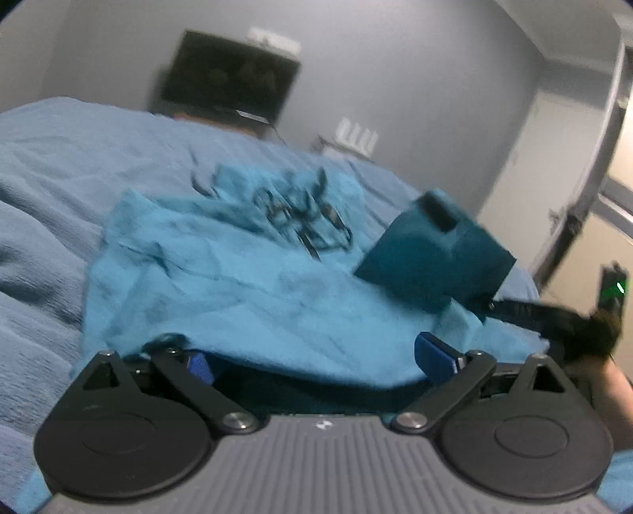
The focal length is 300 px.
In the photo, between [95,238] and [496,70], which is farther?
[496,70]

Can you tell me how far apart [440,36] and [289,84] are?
1.386 meters

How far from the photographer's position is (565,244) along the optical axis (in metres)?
1.375

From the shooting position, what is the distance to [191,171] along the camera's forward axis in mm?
529

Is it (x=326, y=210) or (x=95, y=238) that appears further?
(x=326, y=210)

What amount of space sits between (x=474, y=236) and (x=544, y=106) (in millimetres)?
3235

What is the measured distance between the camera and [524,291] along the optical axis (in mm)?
638

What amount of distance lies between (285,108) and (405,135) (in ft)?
3.175

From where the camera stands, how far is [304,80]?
70.22 inches

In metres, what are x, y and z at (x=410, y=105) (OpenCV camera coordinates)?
(0.669, -1.268, 2.046)

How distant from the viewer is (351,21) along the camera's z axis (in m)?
1.609

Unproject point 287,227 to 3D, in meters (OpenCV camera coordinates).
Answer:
(-0.063, -0.065, 0.502)

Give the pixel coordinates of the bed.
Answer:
(59,178)

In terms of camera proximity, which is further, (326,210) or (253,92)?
(253,92)

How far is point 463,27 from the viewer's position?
174.0cm

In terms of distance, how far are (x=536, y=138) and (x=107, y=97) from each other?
147.78 inches

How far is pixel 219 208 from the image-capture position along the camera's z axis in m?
0.400

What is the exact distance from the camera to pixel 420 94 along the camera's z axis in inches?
79.43
